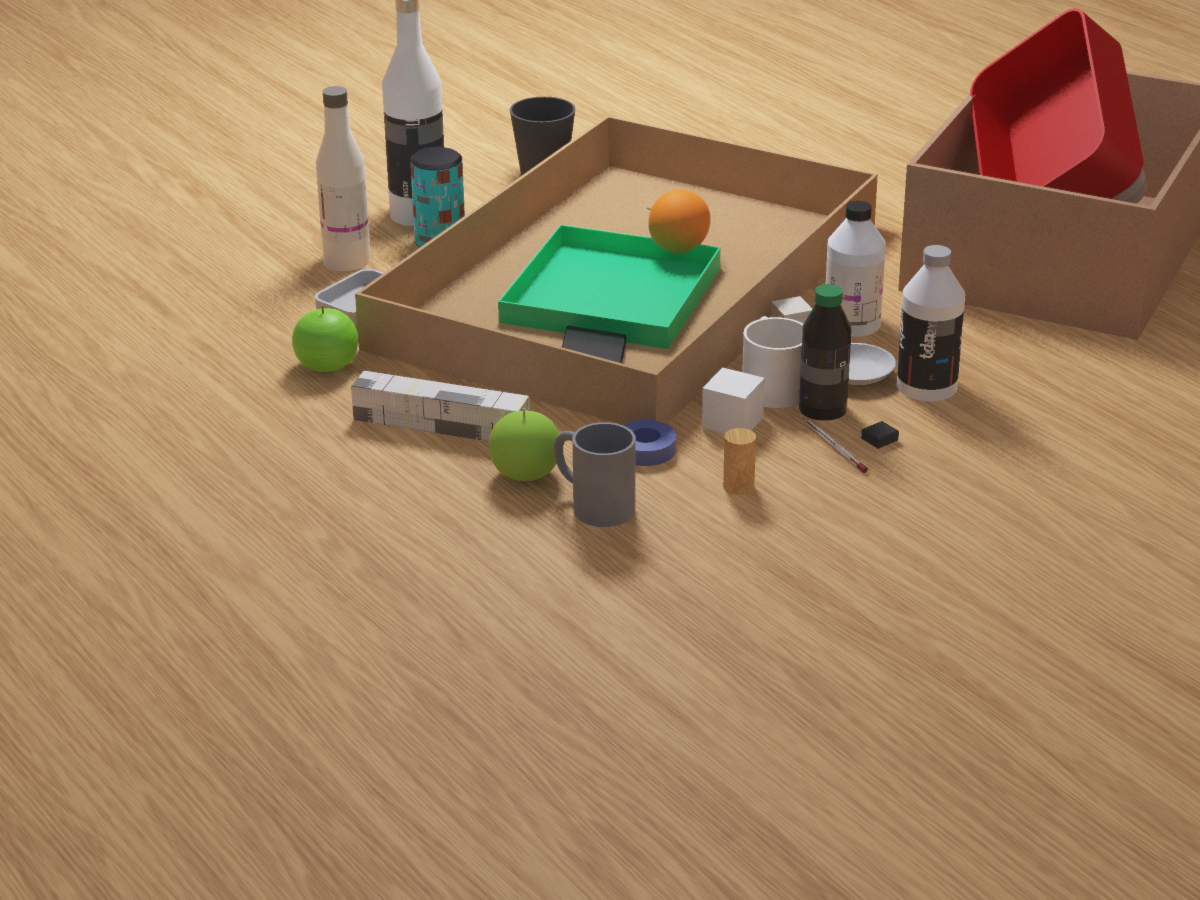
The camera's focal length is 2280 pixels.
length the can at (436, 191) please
approximately 0.11 m
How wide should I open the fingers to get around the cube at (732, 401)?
approximately 0.07 m
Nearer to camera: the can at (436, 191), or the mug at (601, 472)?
the mug
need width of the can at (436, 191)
approximately 0.06 m
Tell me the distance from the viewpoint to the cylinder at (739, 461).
approximately 2.40 m
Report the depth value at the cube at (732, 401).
approximately 2.50 m
